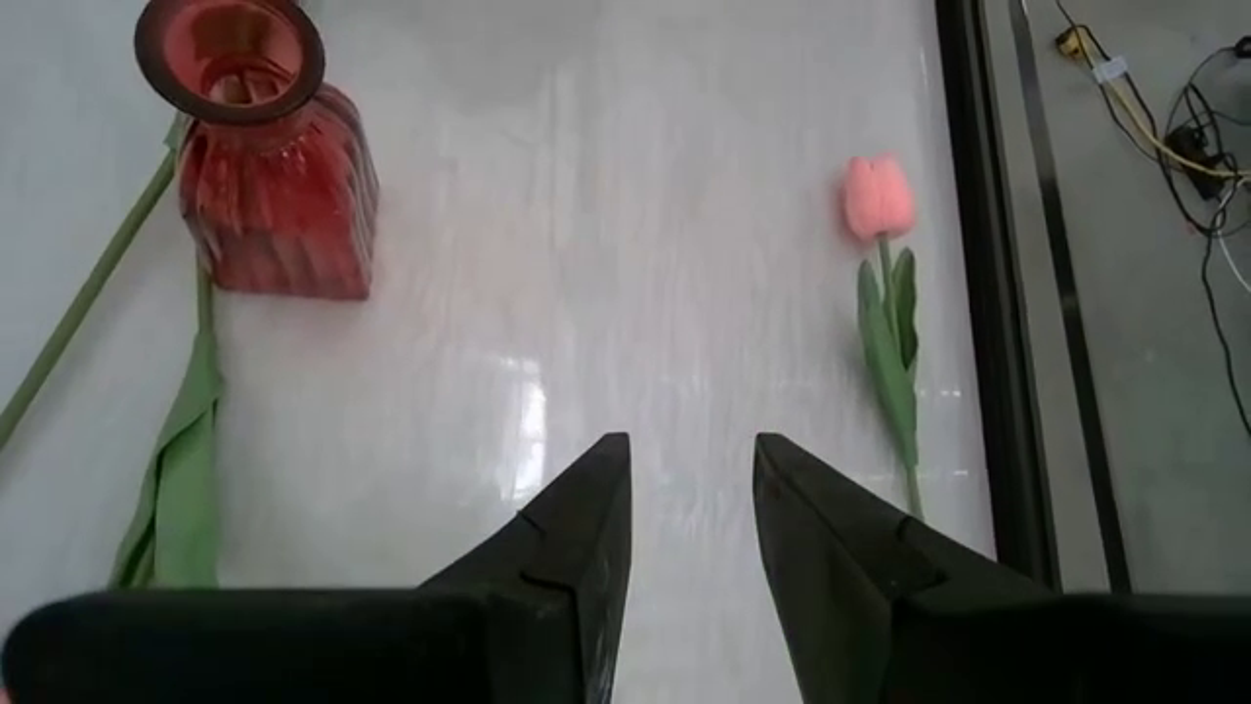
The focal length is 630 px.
In a re-render with exponential distance fog, which would show weaker contrast, the flower @ (880,206) or the red vase?
[A] the flower
[B] the red vase
A
Imagine a barrier running down the left edge of the frame. Which would be nearer to it sideways, the flower @ (880,206) or the red vase?
[A] the red vase
[B] the flower
A
With two side-by-side cameras at this spot, which would have the smaller pixel offset between views: the red vase or the flower @ (880,206)?
[A] the flower
[B] the red vase
A
If the red vase slid sideways at a constant speed, which way, right or left, would get it out of the photo sooner?
[A] left
[B] right
A
